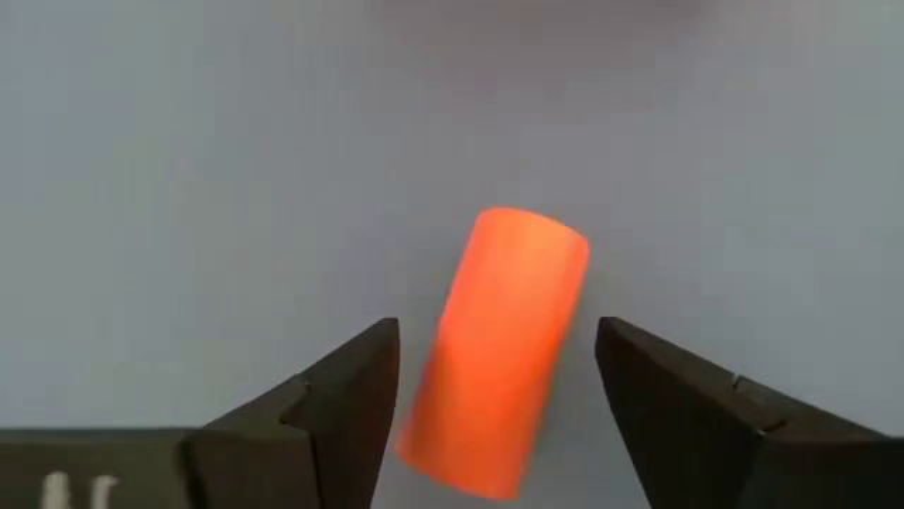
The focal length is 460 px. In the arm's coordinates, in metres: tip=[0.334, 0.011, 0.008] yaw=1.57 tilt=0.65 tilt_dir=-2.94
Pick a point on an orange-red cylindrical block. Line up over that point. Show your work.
Orange-red cylindrical block: at (499, 347)
Spot straight below the gripper: (497, 334)
Gap right in the picture ~ 0.001 m
Gap up in the picture ~ -0.004 m
Picture right, in the arm's axes = (cos(yaw), sin(yaw)) = (cos(1.57), sin(1.57)) = (0.001, 1.000)
Picture up, in the arm's axes = (-sin(yaw), cos(yaw)) = (-1.000, 0.001)
Move = gap right * picture right + gap up * picture up = 0.001 * (0.001, 1.000) + (-0.004) * (-1.000, 0.001) = (0.004, 0.001) m
Target = tip + move = (0.334, 0.011) + (0.004, 0.001) = (0.338, 0.012) m
Distance to move = sqrt(0.004**2 + 0.001**2) = 0.004 m
Lined up to begin with (within 0.02 m)? 0.004 < 0.02, so yes
